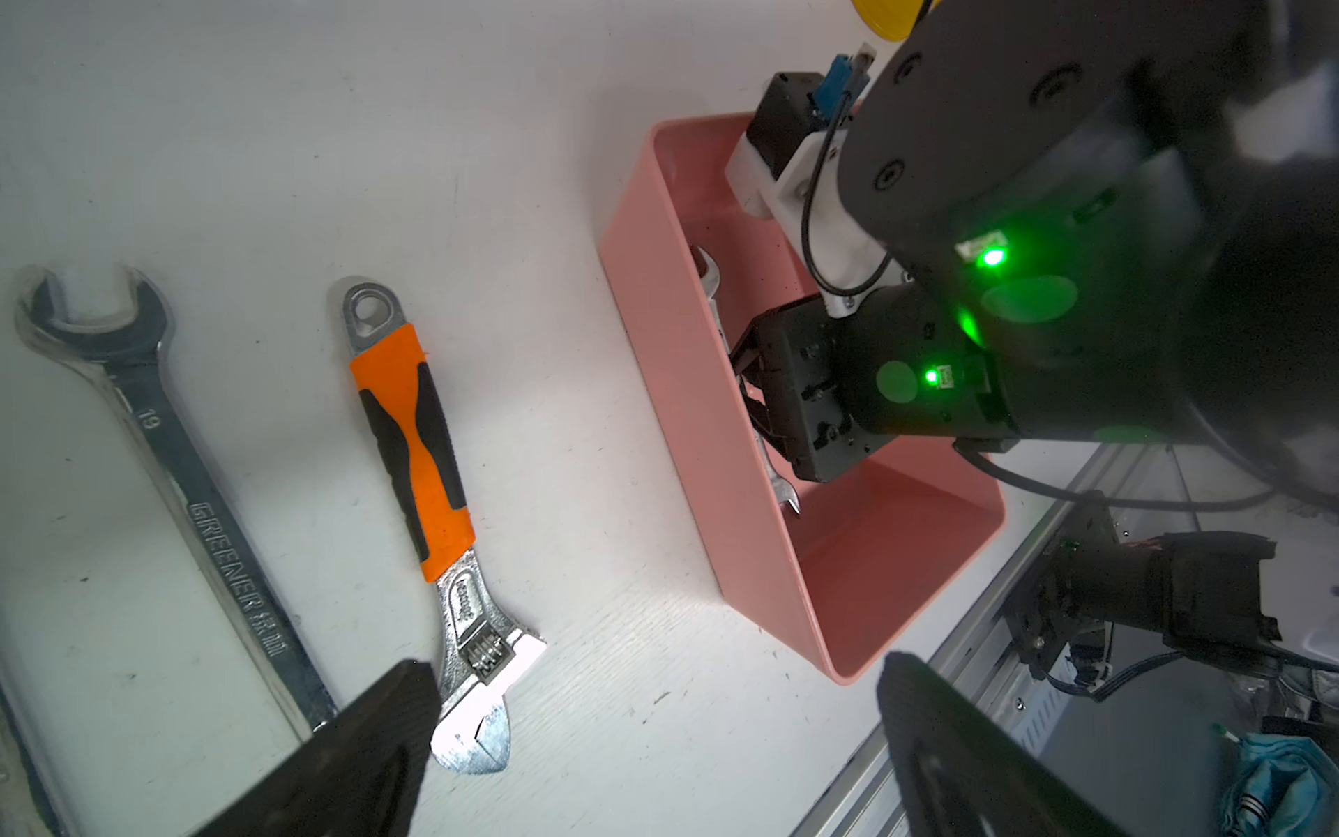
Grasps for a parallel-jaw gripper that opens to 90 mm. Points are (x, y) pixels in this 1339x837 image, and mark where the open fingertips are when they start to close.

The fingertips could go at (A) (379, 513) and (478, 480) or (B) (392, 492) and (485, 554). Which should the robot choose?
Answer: A

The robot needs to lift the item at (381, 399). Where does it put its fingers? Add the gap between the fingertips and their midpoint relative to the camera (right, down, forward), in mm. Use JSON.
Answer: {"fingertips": [[379, 543], [494, 507]], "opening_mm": 47, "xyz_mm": [-98, 46, 207]}

